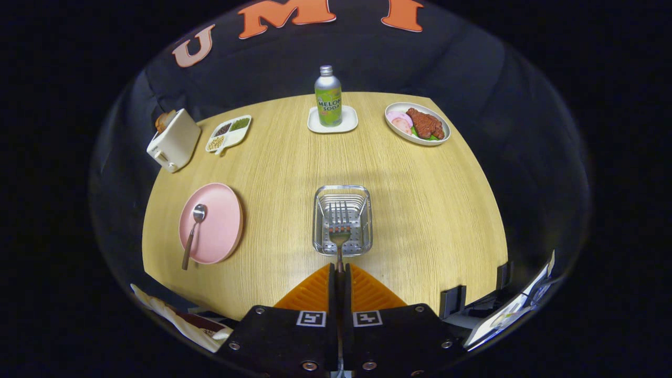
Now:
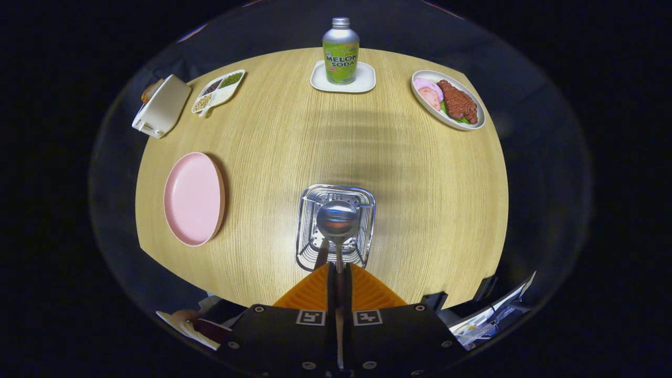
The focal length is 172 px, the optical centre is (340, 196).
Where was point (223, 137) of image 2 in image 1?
[238, 172]
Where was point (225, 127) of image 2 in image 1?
[240, 164]
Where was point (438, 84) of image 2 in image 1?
[406, 113]
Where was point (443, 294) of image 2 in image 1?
[461, 287]
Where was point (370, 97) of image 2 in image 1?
[355, 134]
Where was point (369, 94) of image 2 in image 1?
[354, 132]
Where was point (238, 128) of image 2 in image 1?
[252, 165]
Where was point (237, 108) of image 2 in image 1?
[249, 149]
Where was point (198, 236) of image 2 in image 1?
[213, 255]
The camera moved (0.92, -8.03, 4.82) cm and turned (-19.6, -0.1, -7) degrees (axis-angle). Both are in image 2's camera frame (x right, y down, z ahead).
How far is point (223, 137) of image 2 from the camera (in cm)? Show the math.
Match in image 1: (238, 172)
Lens distortion: too large to triangulate
Estimated depth: about 28.4 cm
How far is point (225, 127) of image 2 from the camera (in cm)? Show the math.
Match in image 1: (240, 164)
Lens distortion: too large to triangulate
Estimated depth: about 28.6 cm
